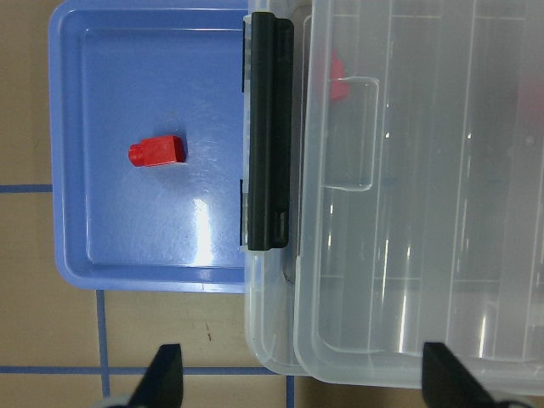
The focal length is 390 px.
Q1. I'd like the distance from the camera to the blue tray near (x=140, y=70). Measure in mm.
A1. 468 millimetres

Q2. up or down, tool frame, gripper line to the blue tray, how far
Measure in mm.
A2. up by 185 millimetres

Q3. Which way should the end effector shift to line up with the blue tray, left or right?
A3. left

